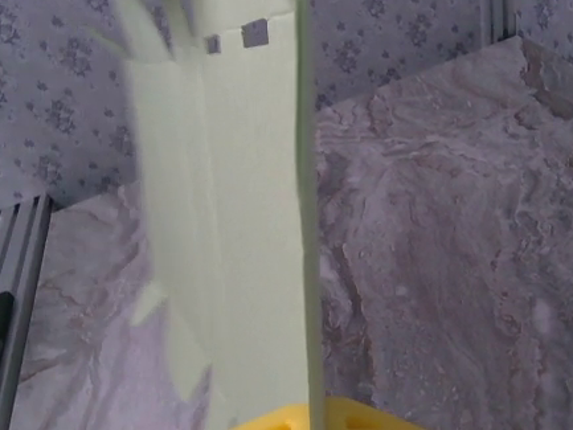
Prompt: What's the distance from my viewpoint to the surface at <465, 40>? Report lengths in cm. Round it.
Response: 80 cm.

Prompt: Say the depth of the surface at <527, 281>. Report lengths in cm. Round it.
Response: 41 cm.

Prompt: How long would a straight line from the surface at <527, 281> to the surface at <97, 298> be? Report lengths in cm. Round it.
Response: 43 cm.

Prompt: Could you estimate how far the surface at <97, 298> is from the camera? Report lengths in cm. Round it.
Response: 56 cm.

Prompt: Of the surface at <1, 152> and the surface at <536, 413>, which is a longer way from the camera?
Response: The surface at <1, 152>.

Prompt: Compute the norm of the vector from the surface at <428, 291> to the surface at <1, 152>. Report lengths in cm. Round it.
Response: 61 cm.

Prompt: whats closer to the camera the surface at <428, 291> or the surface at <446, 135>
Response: The surface at <428, 291>.

